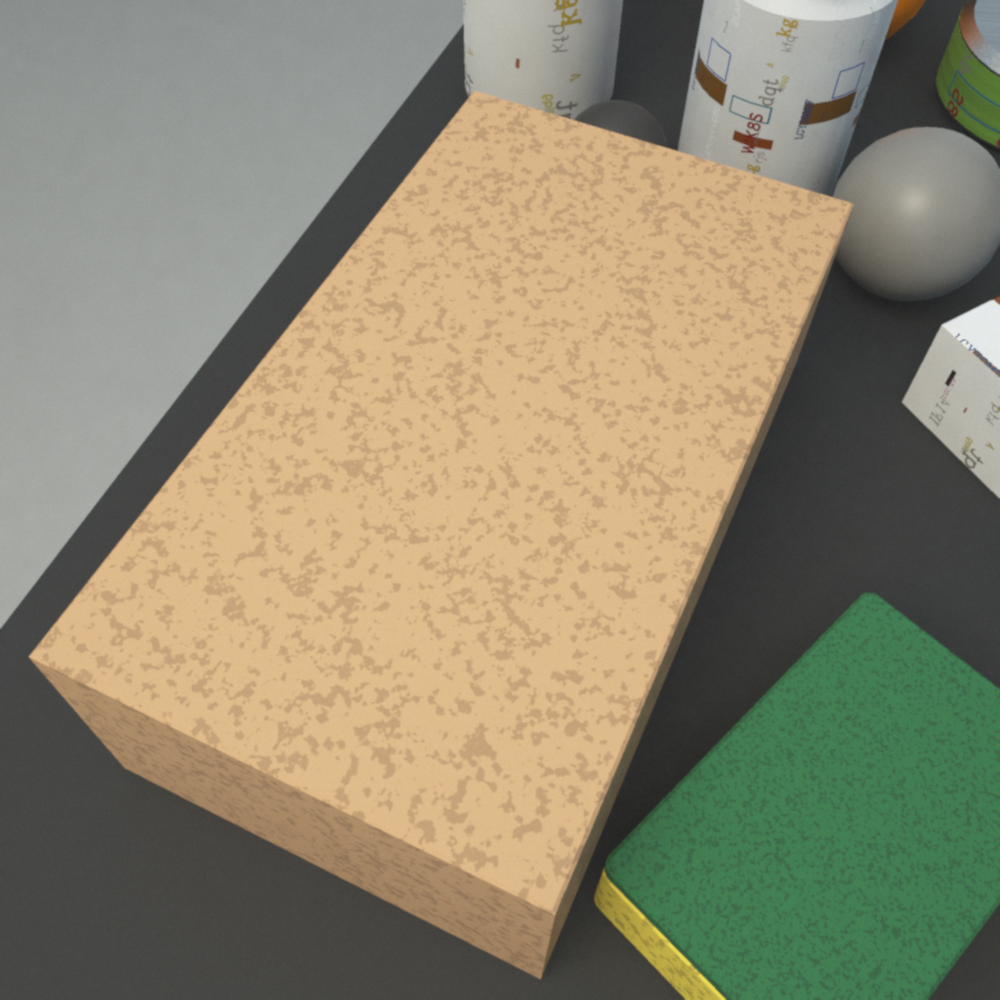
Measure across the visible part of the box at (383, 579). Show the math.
Real size: about 22.1 cm
Edge pixels: (274, 843), (574, 120)
Apparent size = sqrt((574 - 274)^2 + (843 - 120)^2) = 783 px
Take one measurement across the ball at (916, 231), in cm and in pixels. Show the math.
Real size: about 5.5 cm
Edge pixels: (916, 128), (916, 300)
Apparent size = 300 - 128 = 172 px
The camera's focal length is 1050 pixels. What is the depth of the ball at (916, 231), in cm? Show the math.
Depth = focal length * real size / apparent size = 1050 * 5.5 / 172 = 33.6 cm
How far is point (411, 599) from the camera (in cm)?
22.6
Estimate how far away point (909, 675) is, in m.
0.256
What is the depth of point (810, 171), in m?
0.364
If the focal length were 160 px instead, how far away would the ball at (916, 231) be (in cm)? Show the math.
Depth = focal length * real size / apparent size = 160 * 5.5 / 172 = 5.1 cm
